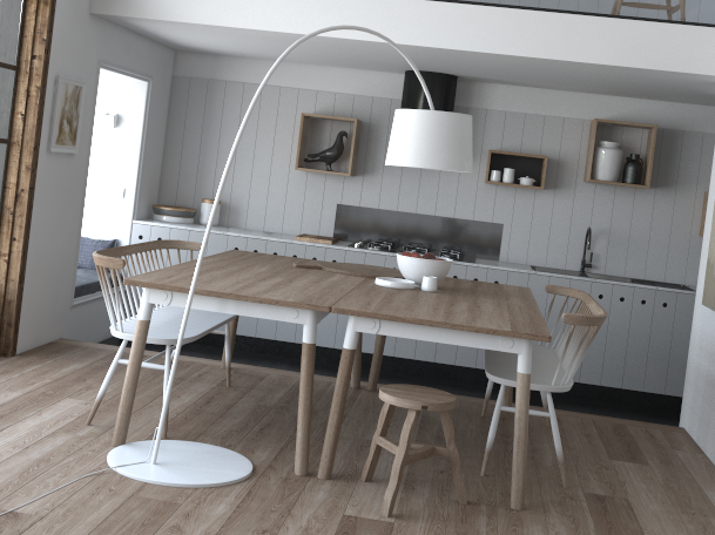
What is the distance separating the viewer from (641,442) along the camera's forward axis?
5968 millimetres

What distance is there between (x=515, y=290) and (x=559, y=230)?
2229 mm

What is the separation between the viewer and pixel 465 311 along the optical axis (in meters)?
4.86

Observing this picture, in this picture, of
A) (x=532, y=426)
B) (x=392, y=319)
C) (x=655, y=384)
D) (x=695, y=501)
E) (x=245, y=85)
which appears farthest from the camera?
(x=245, y=85)

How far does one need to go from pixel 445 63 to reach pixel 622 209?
2.00 metres

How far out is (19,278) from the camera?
615 centimetres

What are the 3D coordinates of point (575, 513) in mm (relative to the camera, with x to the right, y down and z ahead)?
(934, 1043, 4526)

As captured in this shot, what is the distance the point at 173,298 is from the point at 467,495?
5.09 feet

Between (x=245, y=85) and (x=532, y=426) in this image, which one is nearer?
(x=532, y=426)

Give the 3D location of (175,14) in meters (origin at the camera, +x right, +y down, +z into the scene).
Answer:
(-1.17, -1.62, 6.52)

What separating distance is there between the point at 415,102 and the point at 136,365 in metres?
3.90

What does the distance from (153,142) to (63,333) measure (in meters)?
1.94

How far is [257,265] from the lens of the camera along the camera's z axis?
5782mm

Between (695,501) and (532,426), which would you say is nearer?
(695,501)

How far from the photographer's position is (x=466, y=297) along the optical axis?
17.9 ft

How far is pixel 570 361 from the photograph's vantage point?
208 inches

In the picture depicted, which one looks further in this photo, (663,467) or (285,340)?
(285,340)

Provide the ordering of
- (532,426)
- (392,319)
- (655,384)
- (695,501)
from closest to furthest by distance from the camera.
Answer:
(392,319) < (695,501) < (532,426) < (655,384)

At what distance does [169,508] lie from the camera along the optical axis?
3971 mm

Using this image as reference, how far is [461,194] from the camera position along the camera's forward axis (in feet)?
27.2

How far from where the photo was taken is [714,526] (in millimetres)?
4584

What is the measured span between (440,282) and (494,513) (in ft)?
6.33

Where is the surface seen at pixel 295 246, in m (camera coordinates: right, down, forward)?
(-0.47, -0.16, 7.89)
